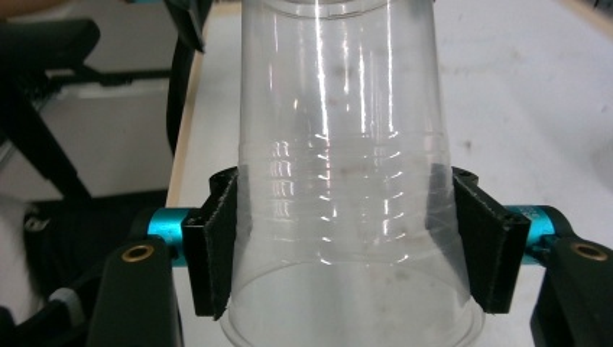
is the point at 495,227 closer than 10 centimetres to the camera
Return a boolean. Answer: true
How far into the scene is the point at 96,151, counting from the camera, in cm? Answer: 118.6 centimetres
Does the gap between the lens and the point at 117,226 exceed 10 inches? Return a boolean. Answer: true
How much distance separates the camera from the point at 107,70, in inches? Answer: 58.0 inches
